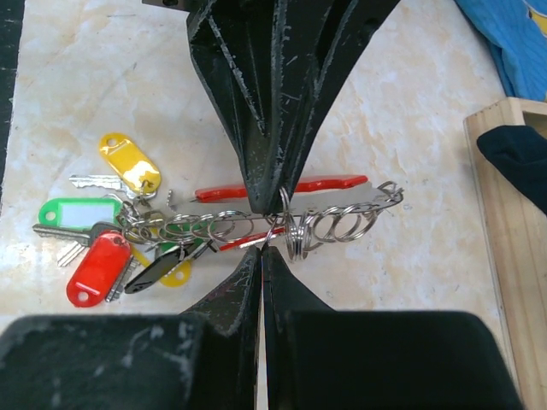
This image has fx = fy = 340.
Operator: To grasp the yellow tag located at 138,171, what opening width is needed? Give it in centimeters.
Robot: Just about 2.2 centimeters.
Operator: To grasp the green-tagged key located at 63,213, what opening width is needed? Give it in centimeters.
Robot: Just about 1.9 centimeters.
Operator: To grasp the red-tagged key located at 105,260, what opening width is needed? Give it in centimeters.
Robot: Just about 2.2 centimeters.
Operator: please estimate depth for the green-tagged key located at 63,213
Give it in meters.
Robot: Depth: 0.206 meters.
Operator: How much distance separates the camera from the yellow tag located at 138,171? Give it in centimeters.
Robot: It's roughly 22.5 centimeters from the lens.
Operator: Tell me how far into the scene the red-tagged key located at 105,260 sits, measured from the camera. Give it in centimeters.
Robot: 19.9 centimeters or so.
